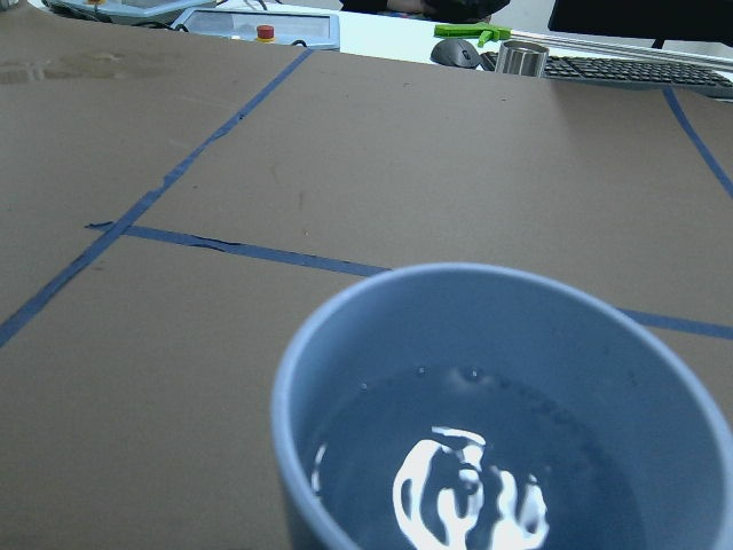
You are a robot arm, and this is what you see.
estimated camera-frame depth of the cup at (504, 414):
16 cm
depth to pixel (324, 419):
17 cm
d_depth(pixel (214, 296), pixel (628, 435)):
14 cm
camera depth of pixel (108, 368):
23 cm
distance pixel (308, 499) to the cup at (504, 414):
6 cm
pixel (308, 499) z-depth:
14 cm
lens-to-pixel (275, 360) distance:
24 cm
